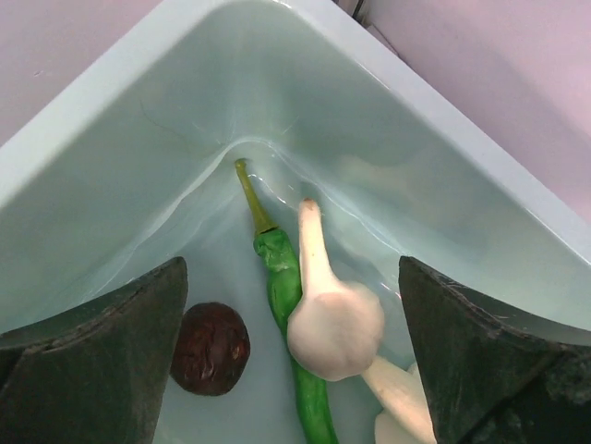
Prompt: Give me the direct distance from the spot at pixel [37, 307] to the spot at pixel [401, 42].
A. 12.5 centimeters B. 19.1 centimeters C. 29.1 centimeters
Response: C

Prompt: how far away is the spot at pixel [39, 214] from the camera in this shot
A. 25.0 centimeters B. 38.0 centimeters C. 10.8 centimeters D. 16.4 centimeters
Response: C

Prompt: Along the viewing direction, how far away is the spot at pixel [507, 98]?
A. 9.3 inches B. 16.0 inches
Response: A

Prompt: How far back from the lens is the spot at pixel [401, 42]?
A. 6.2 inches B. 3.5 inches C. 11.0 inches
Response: C

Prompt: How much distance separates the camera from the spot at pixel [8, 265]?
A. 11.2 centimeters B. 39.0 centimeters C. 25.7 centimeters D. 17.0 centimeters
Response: A

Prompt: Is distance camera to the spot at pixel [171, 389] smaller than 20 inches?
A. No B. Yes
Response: B

